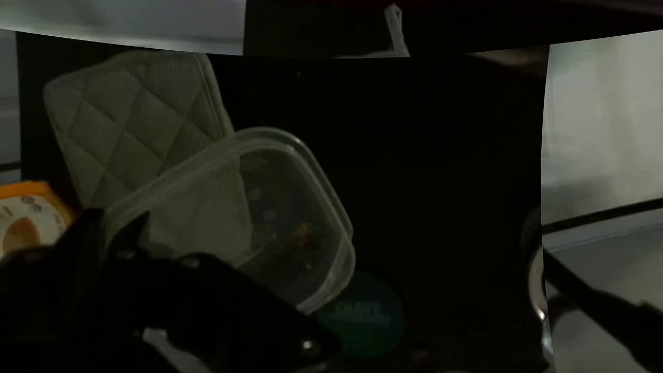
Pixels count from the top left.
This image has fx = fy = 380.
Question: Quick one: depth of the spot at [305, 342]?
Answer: About 10.5 centimetres

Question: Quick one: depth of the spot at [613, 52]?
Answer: About 27.1 centimetres

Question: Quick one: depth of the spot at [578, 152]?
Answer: About 29.9 centimetres

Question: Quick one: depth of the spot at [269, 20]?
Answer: About 46.9 centimetres

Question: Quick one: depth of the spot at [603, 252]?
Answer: About 30.7 centimetres

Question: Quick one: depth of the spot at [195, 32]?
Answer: About 103.3 centimetres

